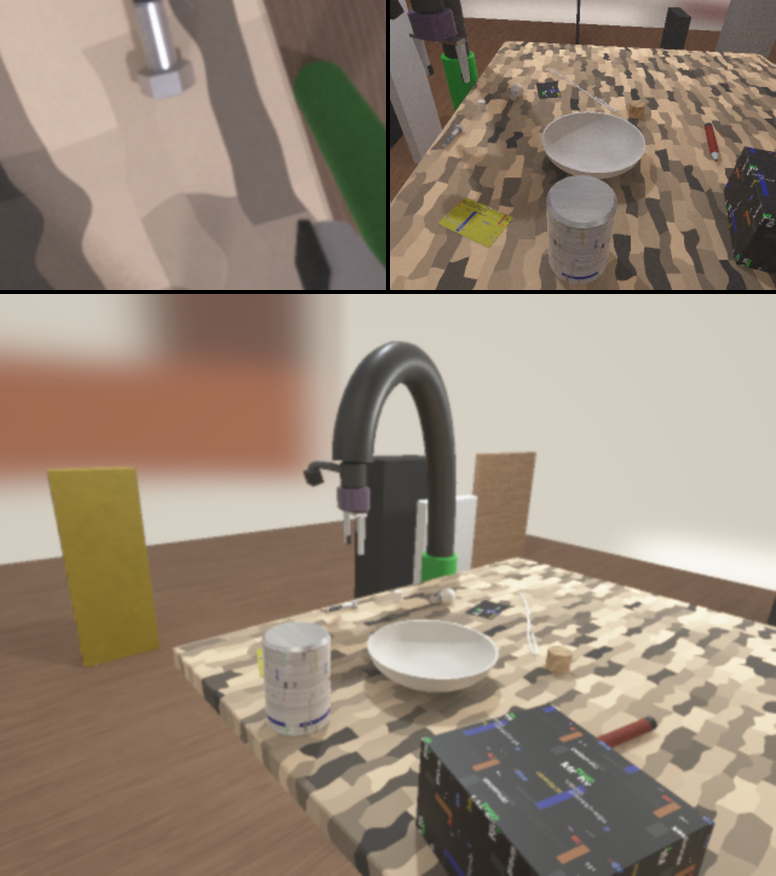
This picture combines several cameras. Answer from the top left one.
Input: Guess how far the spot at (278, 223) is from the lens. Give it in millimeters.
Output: approximately 258 millimeters
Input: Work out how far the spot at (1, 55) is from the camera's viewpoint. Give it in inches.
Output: approximately 9 inches
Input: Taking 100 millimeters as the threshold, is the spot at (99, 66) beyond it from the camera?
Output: yes
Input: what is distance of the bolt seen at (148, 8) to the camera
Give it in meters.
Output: approximately 0.21 meters
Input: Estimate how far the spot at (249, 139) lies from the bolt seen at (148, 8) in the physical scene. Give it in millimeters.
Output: approximately 59 millimeters
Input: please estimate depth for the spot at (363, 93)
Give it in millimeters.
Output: approximately 1199 millimeters
